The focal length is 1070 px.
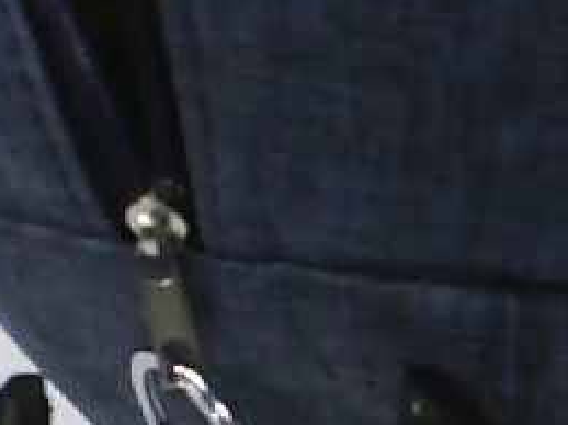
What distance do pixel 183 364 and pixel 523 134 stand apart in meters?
0.06

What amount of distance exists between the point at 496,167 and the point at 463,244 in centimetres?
1.2

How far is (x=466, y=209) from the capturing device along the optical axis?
0.345 feet

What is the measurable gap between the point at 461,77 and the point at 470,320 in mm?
31

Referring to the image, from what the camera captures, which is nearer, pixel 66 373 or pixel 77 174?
pixel 77 174

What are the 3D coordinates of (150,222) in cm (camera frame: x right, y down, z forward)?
(-1.5, 0.1, 12.2)

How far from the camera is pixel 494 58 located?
91mm

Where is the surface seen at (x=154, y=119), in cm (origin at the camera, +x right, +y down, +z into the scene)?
(-1.4, -1.0, 11.4)

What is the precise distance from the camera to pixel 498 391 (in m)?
0.12

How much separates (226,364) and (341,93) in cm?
5.0

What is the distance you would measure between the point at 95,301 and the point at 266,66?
2.09 inches

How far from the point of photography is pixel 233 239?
0.12m

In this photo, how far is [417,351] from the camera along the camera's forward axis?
120 mm

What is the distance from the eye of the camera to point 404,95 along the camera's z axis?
0.10m

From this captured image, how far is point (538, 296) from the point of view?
110 mm

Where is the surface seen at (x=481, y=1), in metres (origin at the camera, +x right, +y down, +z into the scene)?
(0.016, -0.017, 0.088)

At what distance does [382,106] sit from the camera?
0.10 meters

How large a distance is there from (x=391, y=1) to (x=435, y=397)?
4.3 centimetres

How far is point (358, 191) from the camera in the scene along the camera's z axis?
0.11 meters

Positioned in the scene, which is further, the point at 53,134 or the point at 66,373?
the point at 66,373

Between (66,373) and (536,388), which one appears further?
(66,373)
